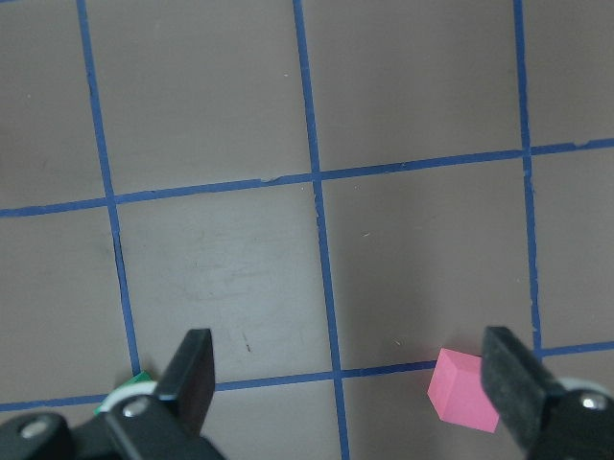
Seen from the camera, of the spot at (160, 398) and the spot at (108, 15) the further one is the spot at (108, 15).
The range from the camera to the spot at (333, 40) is 49 centimeters.
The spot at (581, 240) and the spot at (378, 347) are 27 centimeters apart.
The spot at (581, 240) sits 51 centimeters from the camera.
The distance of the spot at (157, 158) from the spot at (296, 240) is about 18 centimeters.
